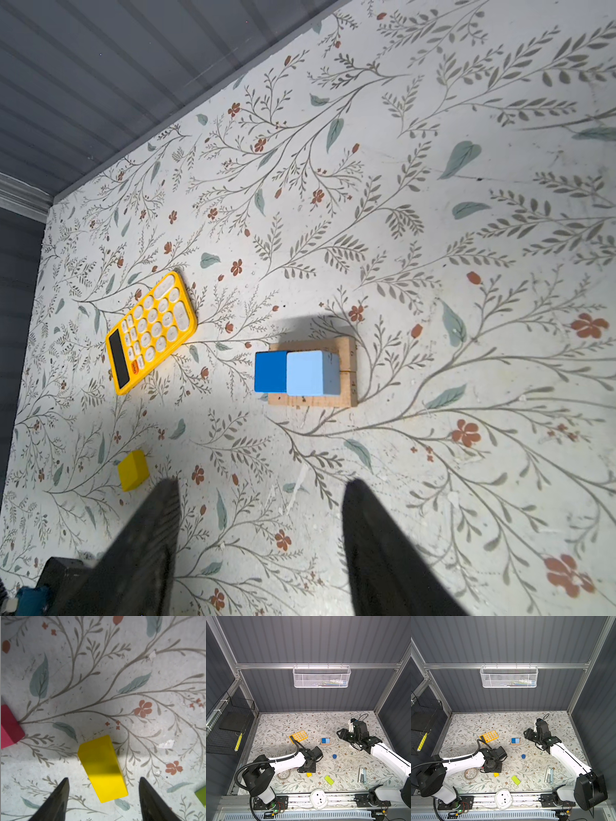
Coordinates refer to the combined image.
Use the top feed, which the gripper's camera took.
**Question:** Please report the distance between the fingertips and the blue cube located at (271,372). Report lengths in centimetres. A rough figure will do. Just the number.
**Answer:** 17

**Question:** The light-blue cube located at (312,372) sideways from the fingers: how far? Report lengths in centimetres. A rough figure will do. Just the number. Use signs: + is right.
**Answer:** +4

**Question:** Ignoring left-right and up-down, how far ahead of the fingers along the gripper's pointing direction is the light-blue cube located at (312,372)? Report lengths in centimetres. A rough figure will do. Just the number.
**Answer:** 14

